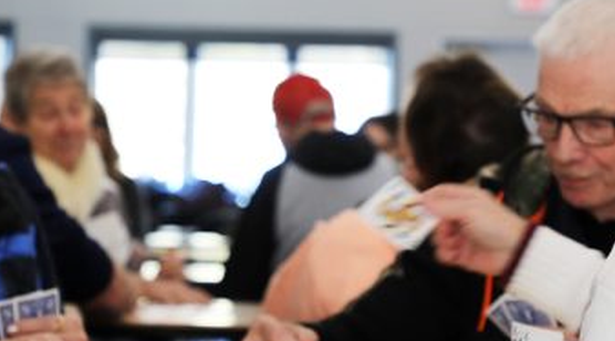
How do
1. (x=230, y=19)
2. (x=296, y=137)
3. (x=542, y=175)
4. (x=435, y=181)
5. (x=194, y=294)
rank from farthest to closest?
(x=230, y=19) > (x=296, y=137) > (x=194, y=294) > (x=435, y=181) > (x=542, y=175)

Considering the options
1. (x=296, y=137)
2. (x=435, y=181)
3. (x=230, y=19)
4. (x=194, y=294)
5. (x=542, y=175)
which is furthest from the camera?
(x=230, y=19)

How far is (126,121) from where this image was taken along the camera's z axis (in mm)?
14716

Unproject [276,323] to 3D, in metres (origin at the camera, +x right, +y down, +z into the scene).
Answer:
(-0.05, 0.24, 2.73)

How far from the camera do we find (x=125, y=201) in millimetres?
6984

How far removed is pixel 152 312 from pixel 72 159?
118 centimetres

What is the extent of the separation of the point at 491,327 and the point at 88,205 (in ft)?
8.85

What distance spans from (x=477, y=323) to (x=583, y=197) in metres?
0.32

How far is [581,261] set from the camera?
2.44 meters

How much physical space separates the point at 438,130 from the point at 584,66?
75 cm

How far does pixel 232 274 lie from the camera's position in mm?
5606

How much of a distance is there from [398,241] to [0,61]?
12.1m

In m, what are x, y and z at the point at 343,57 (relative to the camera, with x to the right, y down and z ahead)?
(0.31, -0.95, 14.50)

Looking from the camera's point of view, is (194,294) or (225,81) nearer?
(194,294)

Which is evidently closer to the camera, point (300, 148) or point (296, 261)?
point (296, 261)

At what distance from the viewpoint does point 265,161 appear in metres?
15.0

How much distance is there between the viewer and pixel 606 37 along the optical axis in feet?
9.16

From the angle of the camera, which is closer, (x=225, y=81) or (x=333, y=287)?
(x=333, y=287)

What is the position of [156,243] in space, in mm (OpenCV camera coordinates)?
(-825, 397, 9274)

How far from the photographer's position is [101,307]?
12.9ft

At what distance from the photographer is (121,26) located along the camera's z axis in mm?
14266

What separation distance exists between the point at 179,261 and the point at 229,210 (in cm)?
678

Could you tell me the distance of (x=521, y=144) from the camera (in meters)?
3.54
